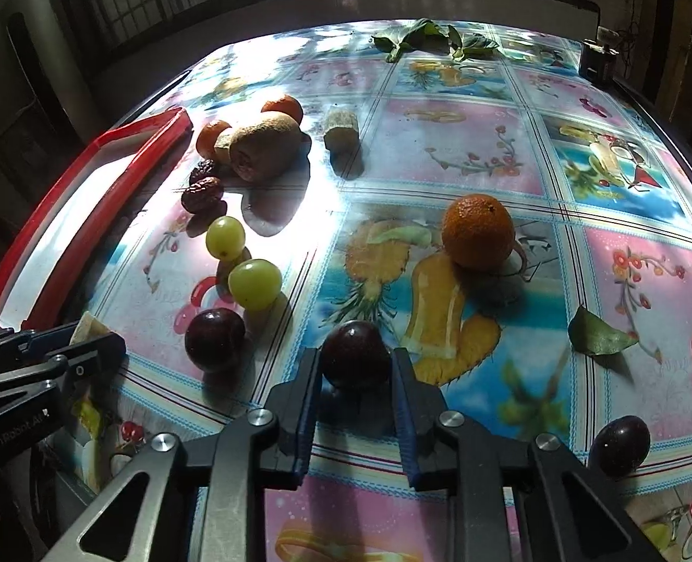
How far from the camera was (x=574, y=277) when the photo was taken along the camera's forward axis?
137mm

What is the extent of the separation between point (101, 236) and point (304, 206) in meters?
0.185

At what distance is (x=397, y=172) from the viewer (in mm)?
204

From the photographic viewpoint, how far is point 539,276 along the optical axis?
0.142m

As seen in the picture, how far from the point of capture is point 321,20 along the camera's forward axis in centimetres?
102.9

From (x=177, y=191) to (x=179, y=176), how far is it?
0.026 metres

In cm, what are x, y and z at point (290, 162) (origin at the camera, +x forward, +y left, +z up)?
(22.1, 4.1, 8.6)

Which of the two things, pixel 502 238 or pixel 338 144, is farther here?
pixel 338 144

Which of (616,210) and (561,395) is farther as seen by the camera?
(616,210)

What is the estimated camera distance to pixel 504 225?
13.0 centimetres

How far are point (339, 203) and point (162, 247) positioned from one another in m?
0.128

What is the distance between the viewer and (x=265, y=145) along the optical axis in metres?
0.191

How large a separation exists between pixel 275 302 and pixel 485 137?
0.197 m

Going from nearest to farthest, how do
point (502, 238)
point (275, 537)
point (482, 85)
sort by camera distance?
point (275, 537) < point (502, 238) < point (482, 85)

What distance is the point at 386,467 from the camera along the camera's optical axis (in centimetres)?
10.5

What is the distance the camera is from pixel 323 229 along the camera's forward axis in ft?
0.598

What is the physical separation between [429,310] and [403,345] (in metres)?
0.021

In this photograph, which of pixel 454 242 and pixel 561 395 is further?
pixel 454 242

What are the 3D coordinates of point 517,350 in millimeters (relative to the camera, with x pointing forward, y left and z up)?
(124, -74, -31)

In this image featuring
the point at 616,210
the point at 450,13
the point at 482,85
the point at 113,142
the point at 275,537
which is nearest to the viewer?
the point at 275,537

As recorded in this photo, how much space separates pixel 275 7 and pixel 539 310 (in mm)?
1535

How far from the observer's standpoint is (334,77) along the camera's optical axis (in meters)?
0.329

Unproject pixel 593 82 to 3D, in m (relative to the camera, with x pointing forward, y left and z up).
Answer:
(0.288, -0.353, 0.285)
